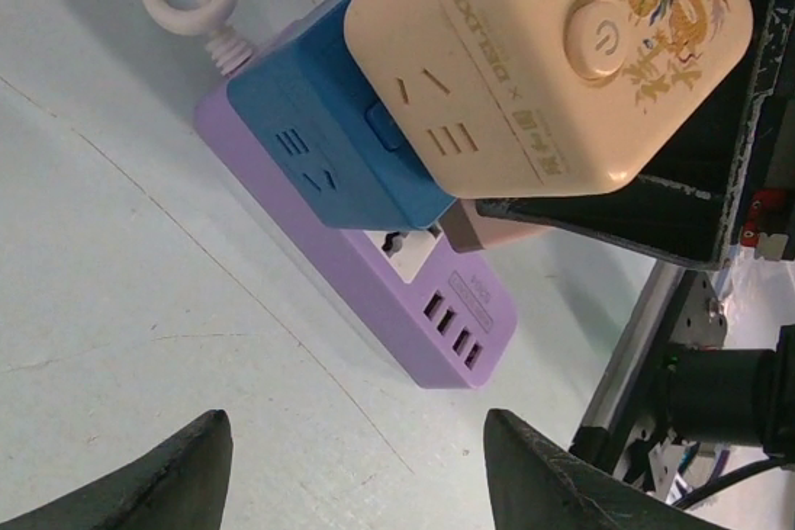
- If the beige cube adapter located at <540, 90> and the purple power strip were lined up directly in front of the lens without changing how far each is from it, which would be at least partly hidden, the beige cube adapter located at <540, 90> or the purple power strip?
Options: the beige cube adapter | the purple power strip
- the purple power strip
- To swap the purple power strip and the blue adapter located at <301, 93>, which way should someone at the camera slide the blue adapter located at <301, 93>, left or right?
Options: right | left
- right
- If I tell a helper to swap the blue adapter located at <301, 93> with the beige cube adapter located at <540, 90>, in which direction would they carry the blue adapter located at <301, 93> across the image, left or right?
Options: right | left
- right
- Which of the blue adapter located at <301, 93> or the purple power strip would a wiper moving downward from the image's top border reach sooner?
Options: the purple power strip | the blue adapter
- the blue adapter
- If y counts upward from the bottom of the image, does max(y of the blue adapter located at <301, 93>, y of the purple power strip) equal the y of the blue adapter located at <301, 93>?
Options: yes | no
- yes
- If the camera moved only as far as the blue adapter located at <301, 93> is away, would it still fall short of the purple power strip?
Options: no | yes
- yes
